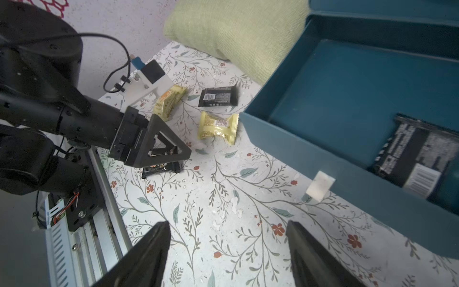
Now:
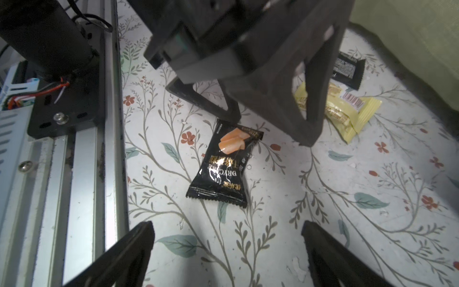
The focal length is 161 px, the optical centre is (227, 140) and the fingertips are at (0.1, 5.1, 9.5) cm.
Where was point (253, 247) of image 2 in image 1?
[193, 227]
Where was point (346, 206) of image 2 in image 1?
[236, 181]
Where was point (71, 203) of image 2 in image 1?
[103, 253]
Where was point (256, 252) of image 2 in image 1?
[195, 228]
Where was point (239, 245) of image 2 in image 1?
[186, 229]
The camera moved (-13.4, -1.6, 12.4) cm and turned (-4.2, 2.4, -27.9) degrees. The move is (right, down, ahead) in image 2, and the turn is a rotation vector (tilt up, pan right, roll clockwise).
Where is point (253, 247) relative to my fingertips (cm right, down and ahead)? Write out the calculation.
Same point in image 1: (193, 227)
Lens distortion: small
Corrected for the turn = (193, 227) rotated by (4.2, -2.4, 27.9) degrees = (154, 187)
Shift in x = 154 - 253 = -99 px
Pixels from centre = 154 - 227 = -73 px
Depth = (focal length * move right - pixels from centre * move ahead) / shift = (161 * (-13.4) - (-73) * 12.4) / (-99) = (-2157.4 - (-905.2)) / (-99) = -1252.2 / (-99) = 12.6 cm
Right of the camera ≈ 2.0 cm
Down from the camera ≈ 7.8 cm
Offset = (right, down, depth) - fingertips = (2.0, 7.8, 12.6) - (0.1, 5.1, 9.5) = (1.9, 2.7, 3.1) cm
Between the fingers? no
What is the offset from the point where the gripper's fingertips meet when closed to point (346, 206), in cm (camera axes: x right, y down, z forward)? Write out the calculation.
Same point in image 1: (236, 181)
Lens distortion: small
Corrected for the turn = (236, 181) rotated by (4.2, -2.4, 27.9) degrees = (212, 167)
Shift in x = 212 - 346 = -134 px
Pixels from centre = 212 - 227 = -15 px
Depth = (focal length * move right - pixels from centre * move ahead) / shift = (161 * (-13.4) - (-15) * 12.4) / (-134) = (-2157.4 - (-186)) / (-134) = -1971.4 / (-134) = 14.7 cm
Right of the camera ≈ 10.9 cm
Down from the camera ≈ 5.7 cm
Offset = (right, down, depth) - fingertips = (10.9, 5.7, 14.7) - (0.1, 5.1, 9.5) = (10.8, 0.6, 5.2) cm
Between the fingers? no
